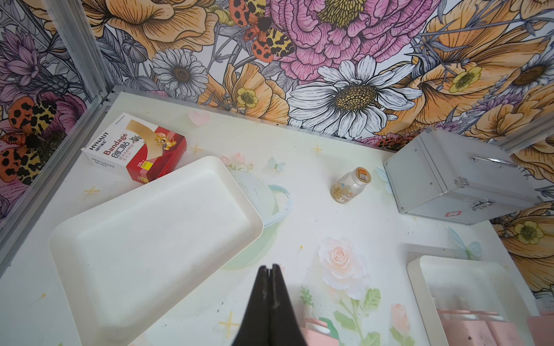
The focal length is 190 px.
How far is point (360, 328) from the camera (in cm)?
35.5
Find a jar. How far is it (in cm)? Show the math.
Pixel: (351, 184)
Edge pixels: (334, 199), (367, 171)
Size in the image = √((367 - 334)² + (199 - 171)²) = 43 px
Actual size ≈ 10.1 cm
Distance from the camera = focal length × actual size / size in the image = 190 × 10.1 / 43 = 44.6 cm
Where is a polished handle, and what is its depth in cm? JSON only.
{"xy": [476, 157], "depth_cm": 46.0}
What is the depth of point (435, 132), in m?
0.474
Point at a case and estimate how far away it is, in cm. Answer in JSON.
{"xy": [456, 179], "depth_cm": 40.8}
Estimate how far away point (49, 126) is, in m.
0.388
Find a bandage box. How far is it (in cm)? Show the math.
Pixel: (137, 149)
Edge pixels: (124, 175), (145, 120)
Size in the image = √((145 - 124)² + (175 - 120)²) = 59 px
Actual size ≈ 11.0 cm
Distance from the camera = focal length × actual size / size in the image = 190 × 11.0 / 59 = 35.4 cm
